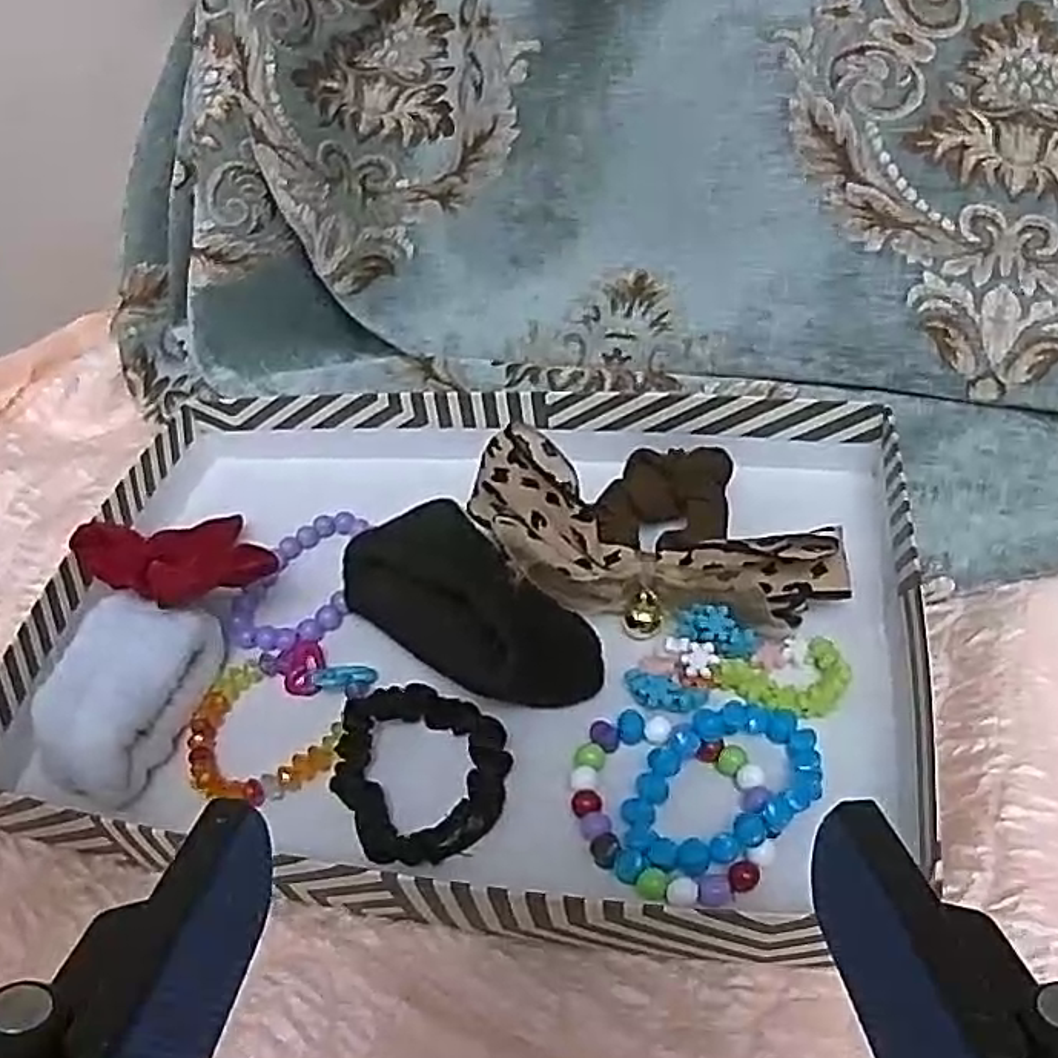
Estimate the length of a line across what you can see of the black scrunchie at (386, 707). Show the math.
True size ≈ 6.0 cm
Opposite edges: (332, 773), (509, 773)
Size in the image = 509 − 332 = 177 px
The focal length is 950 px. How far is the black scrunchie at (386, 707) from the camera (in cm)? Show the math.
Depth = focal length × true size / size in the image = 950 × 6.0 / 177 = 32.2 cm
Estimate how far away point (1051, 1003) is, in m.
0.07
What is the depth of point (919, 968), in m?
0.08
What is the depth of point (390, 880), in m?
0.25
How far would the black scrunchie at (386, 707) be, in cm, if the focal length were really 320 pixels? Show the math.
Depth = focal length × true size / size in the image = 320 × 6.0 / 177 = 10.8 cm
